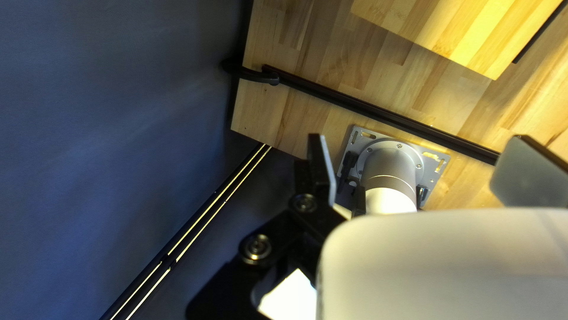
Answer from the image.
Q: Check whether the distance from the camera to point (438, 136) exceeds 300 mm.
A: Yep.
Q: Depth estimate for point (80, 47), please. Measure in mm. Tell me briefly.
A: 316 mm, roughly.
Q: If you stretched a string from point (426, 59) straight to point (438, 136), how long would it be? Measure in mm. Tell me briefly.
A: I'd say 138 mm.
Q: Taking 300 mm as the threshold, is point (329, 73) beyond it from the camera?
A: Yep.
Q: am i right that point (44, 74) is further from camera than point (390, 46)
A: Nope.
